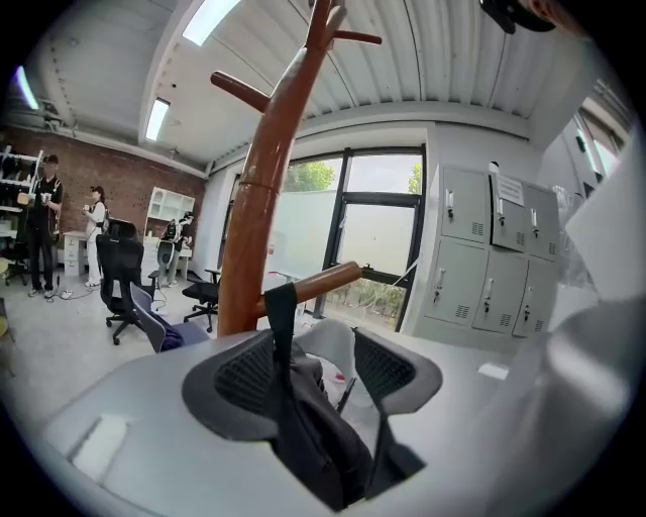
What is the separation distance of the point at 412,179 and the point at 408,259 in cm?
89.2

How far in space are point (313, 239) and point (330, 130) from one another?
1428 mm

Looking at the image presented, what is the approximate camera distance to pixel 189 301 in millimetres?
1973

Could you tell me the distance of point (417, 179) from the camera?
1394mm

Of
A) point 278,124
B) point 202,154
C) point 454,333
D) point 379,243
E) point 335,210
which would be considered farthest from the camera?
point 202,154

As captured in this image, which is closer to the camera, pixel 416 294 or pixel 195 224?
pixel 416 294

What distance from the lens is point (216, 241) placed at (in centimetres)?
292.3

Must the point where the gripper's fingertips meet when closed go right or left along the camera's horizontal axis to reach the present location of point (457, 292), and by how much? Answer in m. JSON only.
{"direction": "right", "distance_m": 0.710}

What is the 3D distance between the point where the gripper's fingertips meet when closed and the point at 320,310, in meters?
1.795

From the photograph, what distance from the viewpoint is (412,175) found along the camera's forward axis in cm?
142.4

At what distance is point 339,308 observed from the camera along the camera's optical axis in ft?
5.887

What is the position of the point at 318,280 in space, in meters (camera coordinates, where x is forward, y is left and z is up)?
(0.114, 0.002, -0.018)

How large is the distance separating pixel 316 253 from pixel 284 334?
5.976 ft

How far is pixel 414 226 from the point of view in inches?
53.39

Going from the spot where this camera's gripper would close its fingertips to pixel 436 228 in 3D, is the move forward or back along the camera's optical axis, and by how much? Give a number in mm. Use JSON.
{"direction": "forward", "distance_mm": 596}

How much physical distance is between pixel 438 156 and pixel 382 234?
0.969 m

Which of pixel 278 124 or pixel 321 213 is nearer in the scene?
pixel 278 124

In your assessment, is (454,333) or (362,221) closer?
(454,333)

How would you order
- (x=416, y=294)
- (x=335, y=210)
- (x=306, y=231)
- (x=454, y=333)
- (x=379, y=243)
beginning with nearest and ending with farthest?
(x=454, y=333), (x=416, y=294), (x=379, y=243), (x=335, y=210), (x=306, y=231)

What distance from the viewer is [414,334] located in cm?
72.2

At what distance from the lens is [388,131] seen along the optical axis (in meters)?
1.307

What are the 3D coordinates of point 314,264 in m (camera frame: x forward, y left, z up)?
(1.915, 0.086, -0.096)

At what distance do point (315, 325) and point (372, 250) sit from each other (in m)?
1.005

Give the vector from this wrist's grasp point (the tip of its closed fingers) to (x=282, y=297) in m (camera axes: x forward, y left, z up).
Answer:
(-0.016, 0.033, 0.027)

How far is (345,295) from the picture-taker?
1762mm

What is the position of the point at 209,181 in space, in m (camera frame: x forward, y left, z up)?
(3.070, 2.793, 1.885)

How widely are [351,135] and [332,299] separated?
6.578 feet
